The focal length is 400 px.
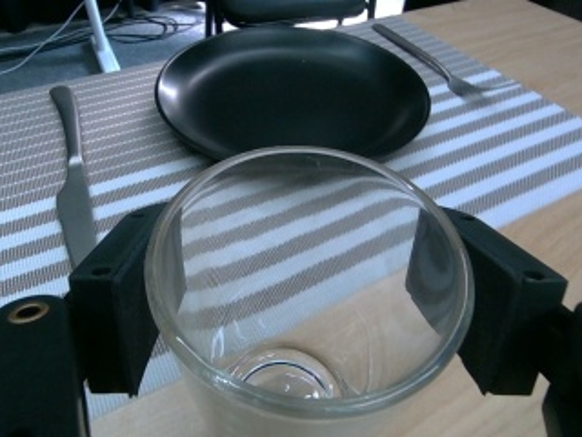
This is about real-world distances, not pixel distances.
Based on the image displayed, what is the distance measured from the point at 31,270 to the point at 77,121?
138 mm

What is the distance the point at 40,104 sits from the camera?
0.316 meters

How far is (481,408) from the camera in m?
0.185

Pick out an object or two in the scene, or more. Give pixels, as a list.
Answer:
- clear drinking glass (310,363)

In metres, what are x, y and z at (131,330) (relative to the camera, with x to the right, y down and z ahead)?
(-0.031, 0.022, 0.074)

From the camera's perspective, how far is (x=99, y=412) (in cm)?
16.7

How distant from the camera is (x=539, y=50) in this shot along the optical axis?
44.5 cm

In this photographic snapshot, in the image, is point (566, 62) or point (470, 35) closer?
point (566, 62)

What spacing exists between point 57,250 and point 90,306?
18.4 centimetres

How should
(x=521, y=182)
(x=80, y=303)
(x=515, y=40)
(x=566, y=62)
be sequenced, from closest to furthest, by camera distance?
(x=80, y=303)
(x=521, y=182)
(x=566, y=62)
(x=515, y=40)

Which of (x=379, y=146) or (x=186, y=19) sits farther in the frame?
(x=186, y=19)

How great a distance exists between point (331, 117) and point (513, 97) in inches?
7.06

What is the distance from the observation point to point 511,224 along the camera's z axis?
0.869 ft

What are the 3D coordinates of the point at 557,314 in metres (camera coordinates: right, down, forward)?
(0.048, 0.017, 0.075)

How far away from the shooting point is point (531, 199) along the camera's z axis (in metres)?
0.283

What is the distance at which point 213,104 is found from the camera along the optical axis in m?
0.318

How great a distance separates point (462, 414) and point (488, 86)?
0.311 m

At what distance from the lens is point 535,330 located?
2.99 inches
